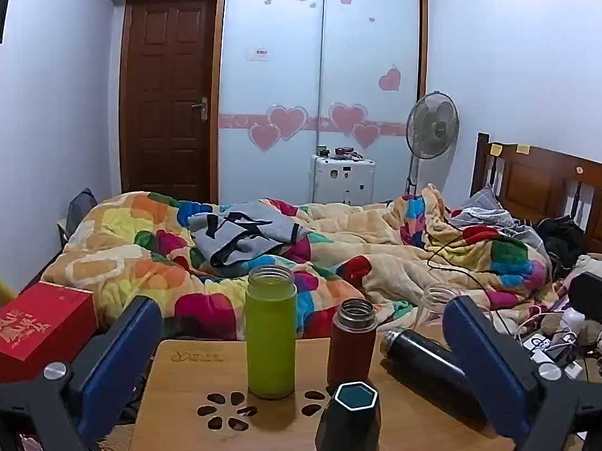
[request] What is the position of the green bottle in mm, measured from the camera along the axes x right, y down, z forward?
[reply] (-38, 119, 368)
